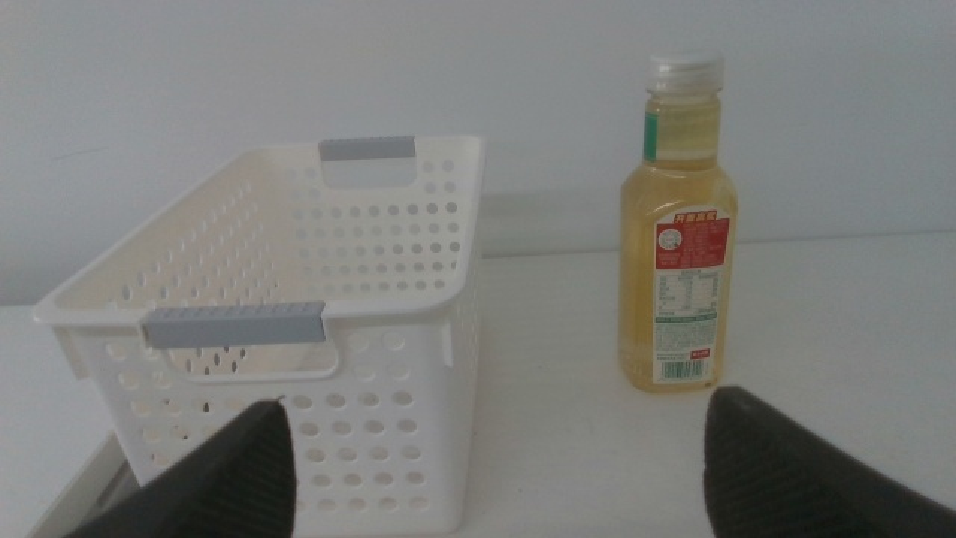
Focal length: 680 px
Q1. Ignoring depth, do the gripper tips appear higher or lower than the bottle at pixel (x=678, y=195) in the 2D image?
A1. Lower

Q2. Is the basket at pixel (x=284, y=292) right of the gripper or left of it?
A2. left

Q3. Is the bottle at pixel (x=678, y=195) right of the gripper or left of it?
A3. right

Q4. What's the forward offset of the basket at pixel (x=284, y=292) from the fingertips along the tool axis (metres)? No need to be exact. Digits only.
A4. 0.40

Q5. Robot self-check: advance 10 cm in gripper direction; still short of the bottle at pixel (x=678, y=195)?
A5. Yes

